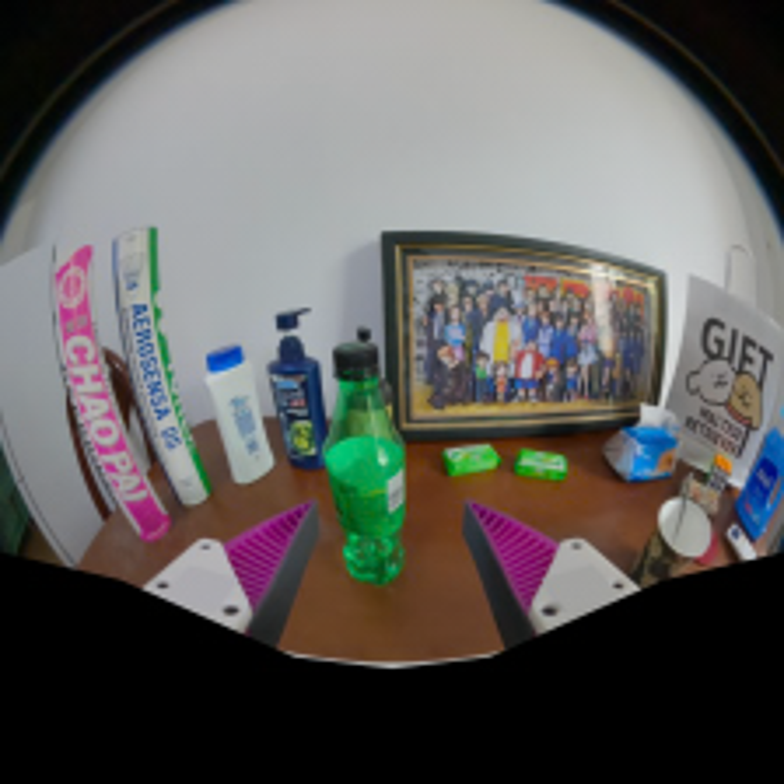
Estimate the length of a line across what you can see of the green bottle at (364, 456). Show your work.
Real size ≈ 5.7 cm
Edge pixels: (327, 456), (404, 456)
Size in pixels = 404 − 327 = 77 px
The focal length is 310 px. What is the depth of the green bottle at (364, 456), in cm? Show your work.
Depth = focal length × real size / size in pixels = 310 × 5.7 / 77 = 22.9 cm
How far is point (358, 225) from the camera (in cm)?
48.1
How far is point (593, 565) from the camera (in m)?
0.073
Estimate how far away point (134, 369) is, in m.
0.272
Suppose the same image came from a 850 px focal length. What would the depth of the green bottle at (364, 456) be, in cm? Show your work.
Depth = focal length × real size / size in pixels = 850 × 5.7 / 77 = 62.9 cm
